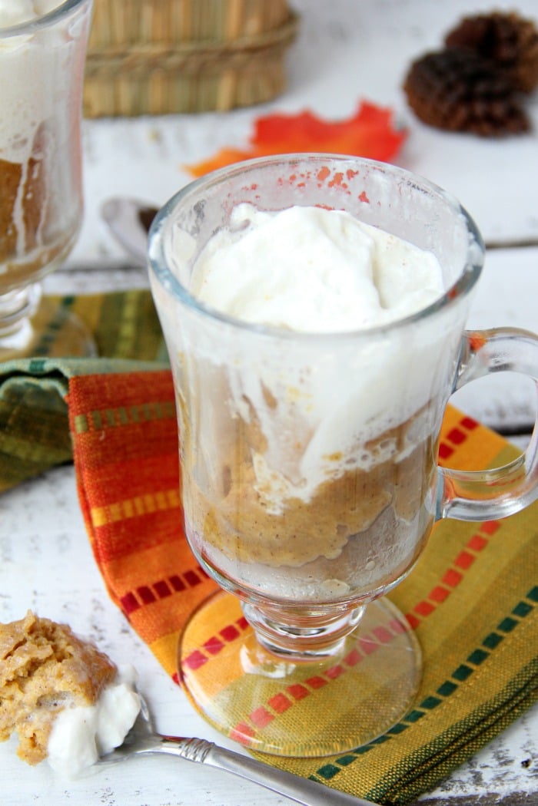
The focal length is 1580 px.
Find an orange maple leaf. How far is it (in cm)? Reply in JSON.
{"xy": [315, 138], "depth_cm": 64.0}
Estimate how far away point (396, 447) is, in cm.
36.5
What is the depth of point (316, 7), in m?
0.738
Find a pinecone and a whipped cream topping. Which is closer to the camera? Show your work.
Pinecone: at (465, 94), depth ~ 65.0 cm
Whipped cream topping: at (313, 272), depth ~ 36.9 cm
Comparison: 36.9 < 65.0
Closer: whipped cream topping
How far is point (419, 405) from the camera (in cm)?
36.2
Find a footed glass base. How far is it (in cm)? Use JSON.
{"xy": [294, 684], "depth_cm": 42.4}
